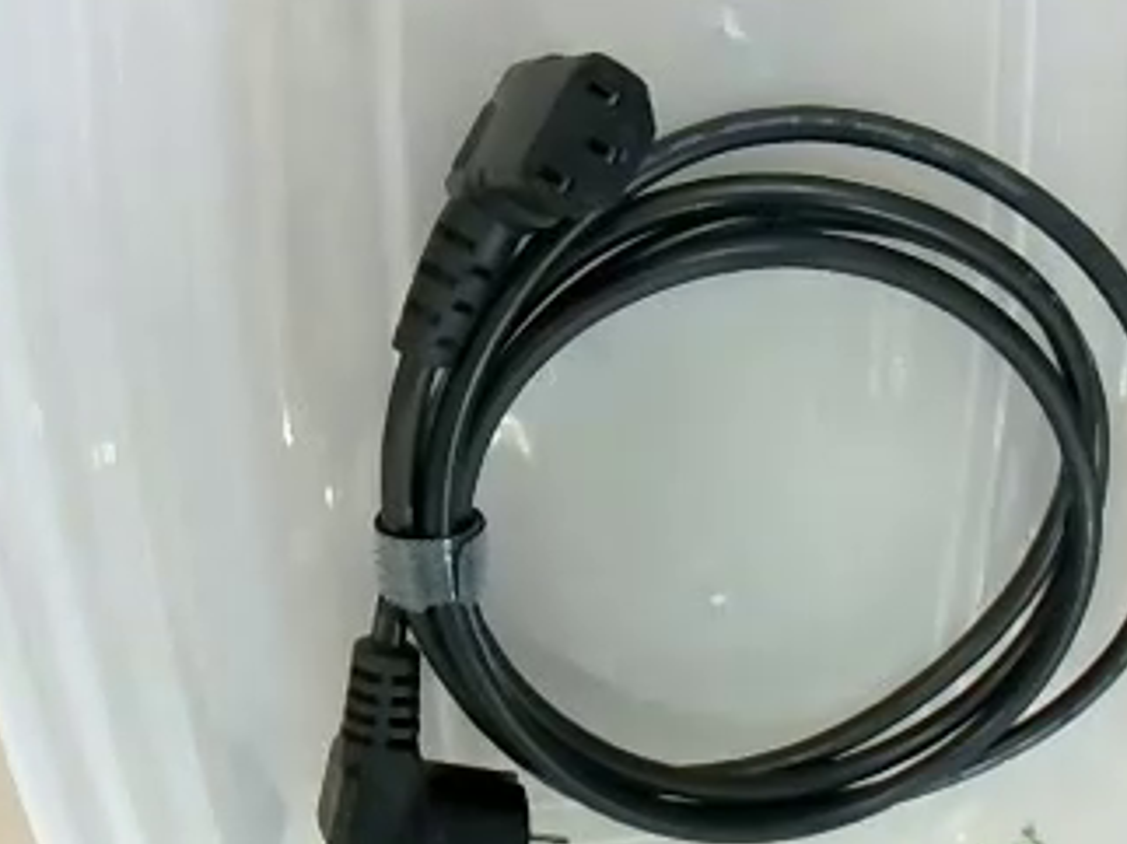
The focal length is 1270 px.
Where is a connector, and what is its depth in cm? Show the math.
Location: (425, 835)
Opposite edges: (327, 779), (525, 804)
Size in pixels = √((525 − 327)² + (804 − 779)²) = 200 px
Actual size ≈ 3.8 cm
Distance = focal length × actual size ÷ size in pixels = 1270 × 3.8 ÷ 200 = 24.1 cm
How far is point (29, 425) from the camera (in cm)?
12.2
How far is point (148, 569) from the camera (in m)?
0.23
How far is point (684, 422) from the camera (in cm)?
24.2
